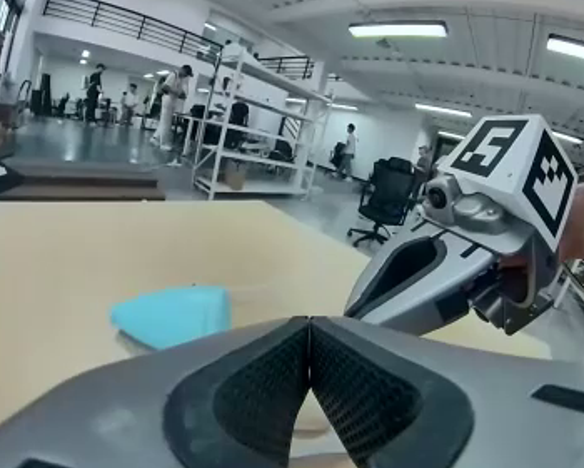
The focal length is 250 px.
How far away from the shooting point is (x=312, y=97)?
3.939 metres

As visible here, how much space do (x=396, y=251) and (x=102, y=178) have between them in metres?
3.018

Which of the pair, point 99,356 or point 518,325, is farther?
point 99,356

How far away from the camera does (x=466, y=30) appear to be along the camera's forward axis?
198.5 cm

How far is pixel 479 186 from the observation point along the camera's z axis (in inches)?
5.63

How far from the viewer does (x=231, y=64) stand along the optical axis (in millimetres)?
2840

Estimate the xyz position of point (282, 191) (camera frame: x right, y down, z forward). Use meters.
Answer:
(-0.153, -0.696, 4.095)

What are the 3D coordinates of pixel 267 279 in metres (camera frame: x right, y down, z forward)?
(-0.047, 0.089, 0.490)

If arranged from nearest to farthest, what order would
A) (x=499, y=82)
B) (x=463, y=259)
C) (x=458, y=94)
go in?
(x=463, y=259)
(x=499, y=82)
(x=458, y=94)

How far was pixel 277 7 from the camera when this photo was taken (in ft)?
8.912

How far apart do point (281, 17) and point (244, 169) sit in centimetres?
227.2

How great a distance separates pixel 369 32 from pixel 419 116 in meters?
3.101

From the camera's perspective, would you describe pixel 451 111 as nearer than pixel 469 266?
No

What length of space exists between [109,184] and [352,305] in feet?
9.880

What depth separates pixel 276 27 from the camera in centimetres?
310.9

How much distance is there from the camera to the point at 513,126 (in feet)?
0.420

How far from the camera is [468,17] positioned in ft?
5.670

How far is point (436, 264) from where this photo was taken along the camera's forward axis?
15.4 cm

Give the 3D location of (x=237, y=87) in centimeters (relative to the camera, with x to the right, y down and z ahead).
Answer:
(-69.7, -179.2, 277.2)

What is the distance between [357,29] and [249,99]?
1.625 metres

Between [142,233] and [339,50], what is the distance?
15.892 ft

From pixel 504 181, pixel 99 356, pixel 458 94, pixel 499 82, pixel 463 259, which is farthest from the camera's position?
pixel 458 94
